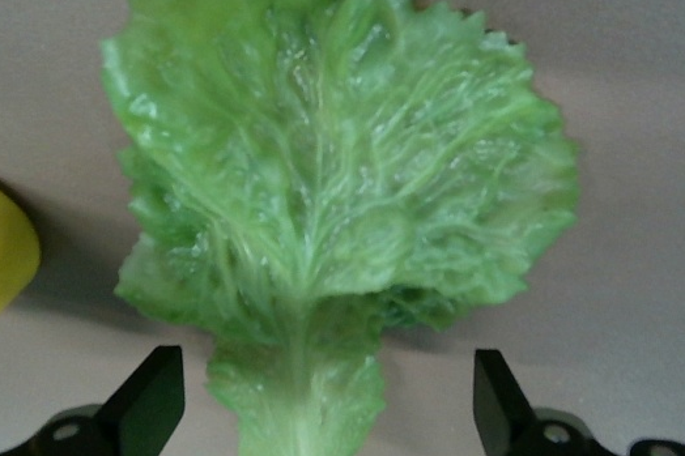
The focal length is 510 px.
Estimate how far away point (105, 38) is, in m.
0.12
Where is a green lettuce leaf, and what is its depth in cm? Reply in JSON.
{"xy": [350, 165], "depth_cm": 12.3}
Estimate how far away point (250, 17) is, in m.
0.11
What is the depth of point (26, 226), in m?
0.15
